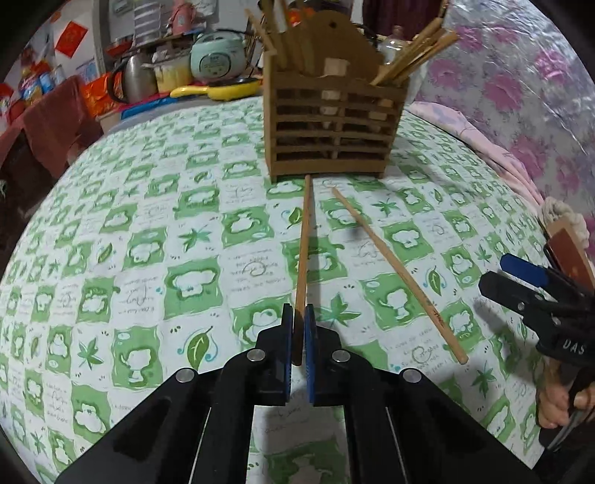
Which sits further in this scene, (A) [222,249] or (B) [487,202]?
(B) [487,202]

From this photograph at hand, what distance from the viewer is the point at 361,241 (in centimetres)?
19.0

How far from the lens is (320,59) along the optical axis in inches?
7.13

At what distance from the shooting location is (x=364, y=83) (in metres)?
0.166

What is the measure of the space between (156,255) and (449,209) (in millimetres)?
313

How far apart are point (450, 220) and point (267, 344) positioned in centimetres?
24.0

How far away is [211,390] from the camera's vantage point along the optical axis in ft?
0.219

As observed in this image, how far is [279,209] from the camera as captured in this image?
0.205 m

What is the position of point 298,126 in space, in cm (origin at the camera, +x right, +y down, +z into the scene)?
(-0.1, -12.3, 19.7)

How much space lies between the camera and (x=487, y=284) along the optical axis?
4.64 inches

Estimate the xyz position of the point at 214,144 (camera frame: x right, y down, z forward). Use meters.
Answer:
(-0.124, -0.160, 0.291)

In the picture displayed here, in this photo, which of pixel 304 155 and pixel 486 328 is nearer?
pixel 486 328

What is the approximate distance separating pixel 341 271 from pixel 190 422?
14.0cm

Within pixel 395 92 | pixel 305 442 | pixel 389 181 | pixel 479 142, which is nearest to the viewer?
pixel 305 442

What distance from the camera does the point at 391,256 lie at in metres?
0.179

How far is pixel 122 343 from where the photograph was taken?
4.48 inches

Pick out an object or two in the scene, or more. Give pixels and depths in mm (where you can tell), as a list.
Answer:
- kettle (137, 78)
- rice cooker (218, 56)
- holder (331, 130): 203 mm
- cloth (148, 260): 158 mm

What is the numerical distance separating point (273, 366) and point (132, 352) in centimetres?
11.0
